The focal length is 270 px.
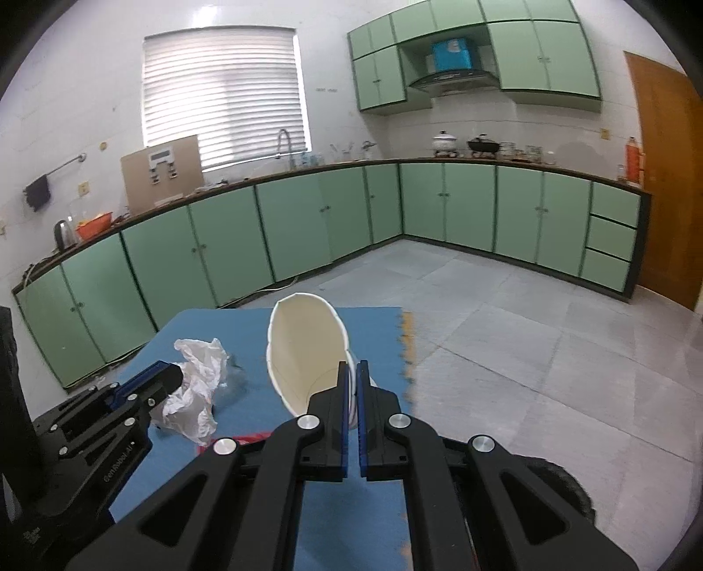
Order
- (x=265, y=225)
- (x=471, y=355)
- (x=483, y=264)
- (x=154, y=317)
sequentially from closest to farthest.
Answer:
(x=471, y=355) < (x=154, y=317) < (x=265, y=225) < (x=483, y=264)

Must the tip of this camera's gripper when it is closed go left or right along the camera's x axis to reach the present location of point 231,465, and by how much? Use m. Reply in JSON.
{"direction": "left", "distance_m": 0.034}

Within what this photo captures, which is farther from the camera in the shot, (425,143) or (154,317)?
(425,143)

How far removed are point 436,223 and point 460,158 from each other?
0.62 m

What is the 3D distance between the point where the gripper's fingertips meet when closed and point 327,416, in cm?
4.5

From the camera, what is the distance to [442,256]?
6.818ft

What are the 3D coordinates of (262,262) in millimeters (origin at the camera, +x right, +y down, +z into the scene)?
(-586, -237, 1691)

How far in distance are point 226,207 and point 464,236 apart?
176.4 cm

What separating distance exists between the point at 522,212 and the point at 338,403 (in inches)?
79.19

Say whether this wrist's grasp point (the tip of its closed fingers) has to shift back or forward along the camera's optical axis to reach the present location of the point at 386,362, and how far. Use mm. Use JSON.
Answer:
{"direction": "forward", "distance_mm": 237}

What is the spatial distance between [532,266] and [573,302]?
483mm

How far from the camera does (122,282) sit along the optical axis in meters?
1.10

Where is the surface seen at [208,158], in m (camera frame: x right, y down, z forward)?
(-1.102, -1.067, 1.642)

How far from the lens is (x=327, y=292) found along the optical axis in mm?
1742

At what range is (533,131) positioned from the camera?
1565mm

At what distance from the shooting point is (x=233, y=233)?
149.4cm

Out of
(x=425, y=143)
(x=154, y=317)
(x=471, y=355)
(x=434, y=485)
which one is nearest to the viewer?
(x=434, y=485)

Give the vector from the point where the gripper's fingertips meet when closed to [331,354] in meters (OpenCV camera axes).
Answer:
(-0.012, -0.007, 0.010)

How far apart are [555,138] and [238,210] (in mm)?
2481

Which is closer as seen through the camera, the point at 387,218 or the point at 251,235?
the point at 251,235

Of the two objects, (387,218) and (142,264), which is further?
(387,218)

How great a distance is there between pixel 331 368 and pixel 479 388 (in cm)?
94.7

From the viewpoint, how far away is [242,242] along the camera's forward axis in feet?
5.09

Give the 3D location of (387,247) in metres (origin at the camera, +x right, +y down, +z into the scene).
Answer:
(0.315, -0.464, 2.408)

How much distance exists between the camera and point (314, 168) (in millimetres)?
1705

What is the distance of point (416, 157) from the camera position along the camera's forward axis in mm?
2588

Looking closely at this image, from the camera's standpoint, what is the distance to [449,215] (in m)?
2.06
